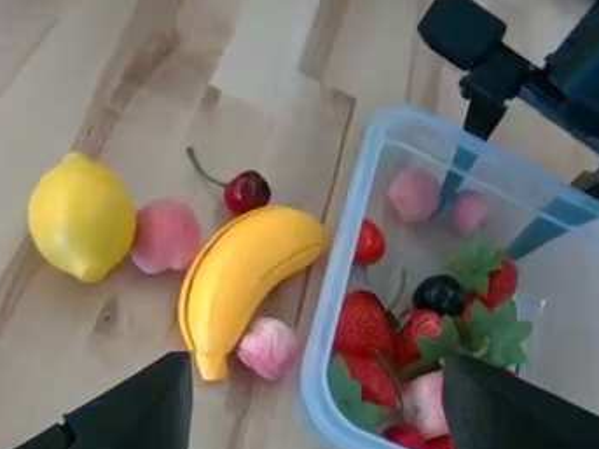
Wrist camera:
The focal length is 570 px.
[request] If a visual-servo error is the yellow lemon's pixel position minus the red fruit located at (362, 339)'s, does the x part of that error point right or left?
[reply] Left.
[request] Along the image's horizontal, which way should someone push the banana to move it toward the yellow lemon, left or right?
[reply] Left.
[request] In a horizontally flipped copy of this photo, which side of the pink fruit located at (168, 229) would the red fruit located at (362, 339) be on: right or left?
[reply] Left.
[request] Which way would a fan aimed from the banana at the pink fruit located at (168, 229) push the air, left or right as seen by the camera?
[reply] Left.
